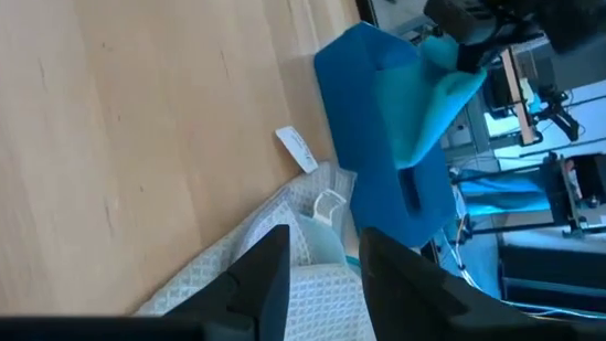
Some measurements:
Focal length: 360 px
Question: Depth-wise, the spot at (x=486, y=238) or the spot at (x=395, y=219): which comes first?
Answer: spot at (x=395, y=219)

Question: Would you say the spot at (x=181, y=233) lies more than 530 millimetres from where the camera is? Return a boolean.
Answer: false

Question: How far back from the lens is the spot at (x=120, y=269), in millimetres? Digits only.
Answer: 202

Question: distance camera the spot at (x=221, y=6)
Give it in millimetres. Digits only.
Answer: 318

Question: Estimate depth: the spot at (x=519, y=17). Give it in millimetres. Digits only.
Answer: 320

Question: How far from the camera would you say the spot at (x=470, y=211) is, in millimetres? Digits only.
Answer: 3699

Question: Based on this photo, what's the distance between the spot at (x=519, y=17) and the spot at (x=221, y=6), in millimetres? Digits only.
Answer: 265

